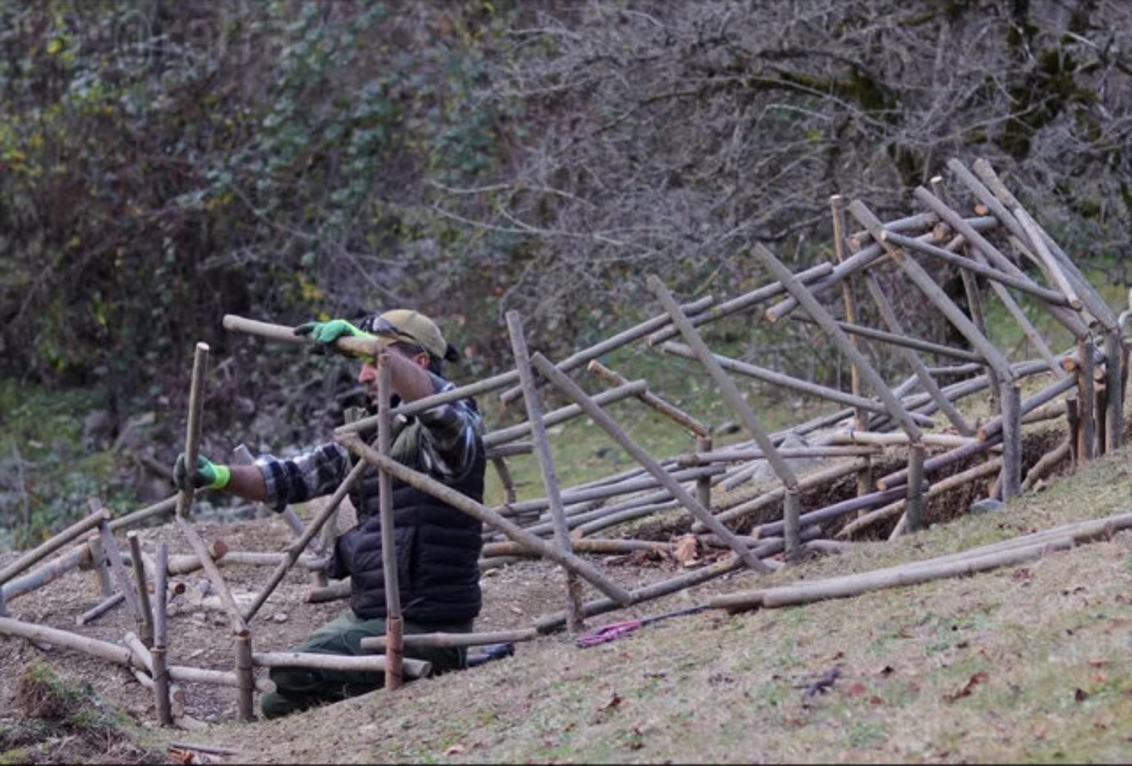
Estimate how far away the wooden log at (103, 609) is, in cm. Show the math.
Edge pixels: (76, 625), (123, 595)
Real span ≈ 26.3 cm
Span in the image = √((123 − 76)² + (625 − 595)²) = 56 px
Focal length ≈ 3290 px
Distance = focal length × real span / span in the image = 3290 × 26.3 / 56 = 1545.1 cm
